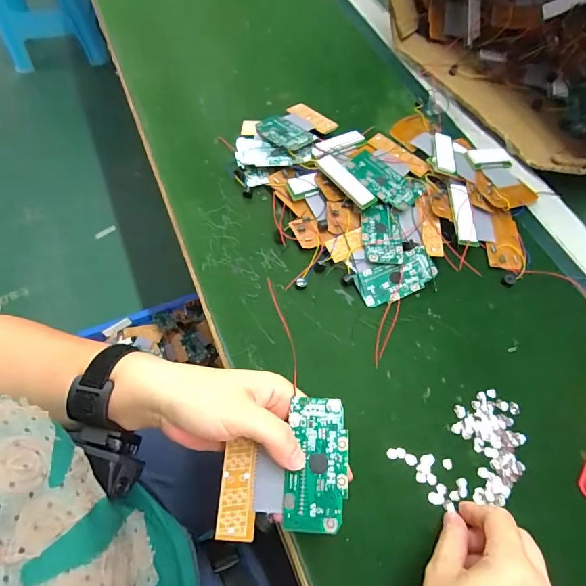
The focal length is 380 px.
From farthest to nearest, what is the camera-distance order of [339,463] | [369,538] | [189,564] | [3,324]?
[189,564]
[3,324]
[369,538]
[339,463]

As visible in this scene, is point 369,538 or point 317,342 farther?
point 317,342

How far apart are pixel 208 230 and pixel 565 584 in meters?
0.442

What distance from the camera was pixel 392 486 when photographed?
320 mm

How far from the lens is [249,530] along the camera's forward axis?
259 millimetres

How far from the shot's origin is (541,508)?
0.318 meters

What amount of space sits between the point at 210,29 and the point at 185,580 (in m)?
0.905

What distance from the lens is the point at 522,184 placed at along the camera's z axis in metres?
0.469

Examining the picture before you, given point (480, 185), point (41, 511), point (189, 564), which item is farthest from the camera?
point (480, 185)

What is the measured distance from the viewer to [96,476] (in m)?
0.271

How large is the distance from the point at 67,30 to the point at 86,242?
0.873 m

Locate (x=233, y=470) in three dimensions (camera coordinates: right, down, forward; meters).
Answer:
(-0.042, 0.127, 0.273)

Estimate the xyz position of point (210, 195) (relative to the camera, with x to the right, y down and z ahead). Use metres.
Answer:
(-0.098, -0.114, 0.451)

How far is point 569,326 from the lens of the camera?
397 millimetres

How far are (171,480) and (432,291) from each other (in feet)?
1.133

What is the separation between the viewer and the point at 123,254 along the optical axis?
4.671 ft

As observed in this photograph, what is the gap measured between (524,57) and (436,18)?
0.140m

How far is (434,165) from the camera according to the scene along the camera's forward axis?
443 millimetres

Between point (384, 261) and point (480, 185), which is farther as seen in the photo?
point (480, 185)

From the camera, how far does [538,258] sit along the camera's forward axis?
43.7 cm

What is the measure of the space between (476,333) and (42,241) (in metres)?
1.461

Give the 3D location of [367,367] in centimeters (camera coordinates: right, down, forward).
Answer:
(7.1, 7.1, 36.6)

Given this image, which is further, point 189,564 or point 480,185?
point 480,185
